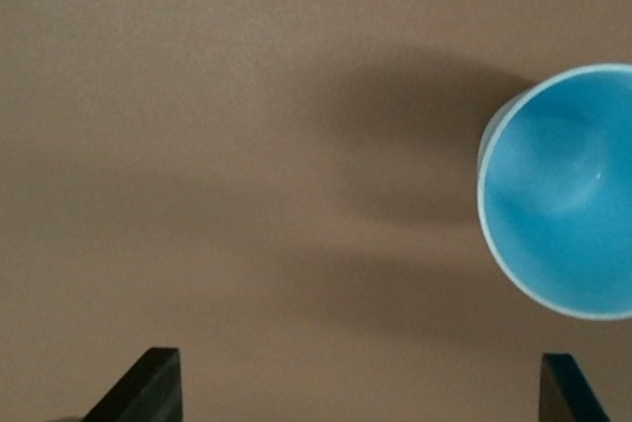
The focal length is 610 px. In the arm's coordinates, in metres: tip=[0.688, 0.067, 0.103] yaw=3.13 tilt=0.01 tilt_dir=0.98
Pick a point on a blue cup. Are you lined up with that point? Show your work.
Blue cup: pixel (607, 165)
Where the gripper would land: (377, 267)
Gap right in the image ≈ 0.098 m
Gap up in the image ≈ 0.044 m
Image right, in the arm's axes = (cos(yaw), sin(yaw)) = (cos(3.13), sin(3.13)) = (-1.000, 0.012)
Image up, in the arm's axes = (-sin(yaw), cos(yaw)) = (-0.012, -1.000)
Move = gap right × image right + gap up × image up = 0.098 × (-1.000, 0.012) + 0.044 × (-0.012, -1.000) = (-0.099, -0.043) m
Goal = tip + move = (0.688, 0.067) + (-0.099, -0.043) = (0.589, 0.024) m
Length of the move = √((-0.099)² + (-0.043)²) = 0.108 m
Lined up (within 0.02 m)? 0.108 ≥ 0.02, so no
